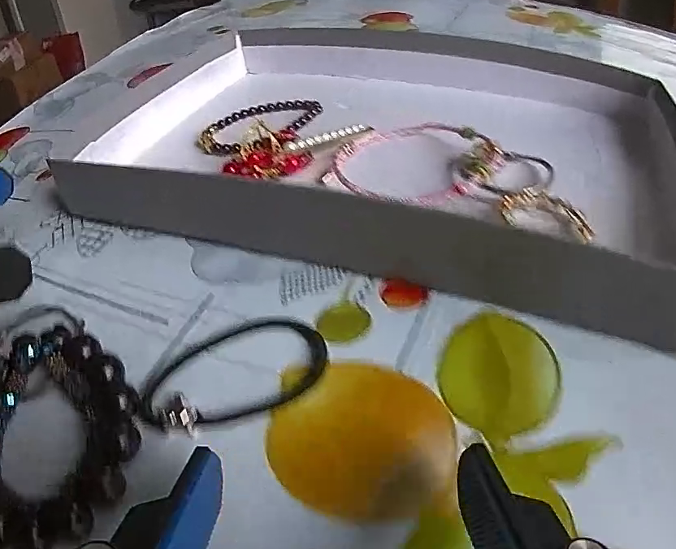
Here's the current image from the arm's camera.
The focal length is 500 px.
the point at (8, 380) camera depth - 6.1 inches
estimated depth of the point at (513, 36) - 16.1 inches
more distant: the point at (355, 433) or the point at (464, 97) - The point at (464, 97)
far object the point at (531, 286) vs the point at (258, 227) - The point at (258, 227)
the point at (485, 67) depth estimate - 11.5 inches
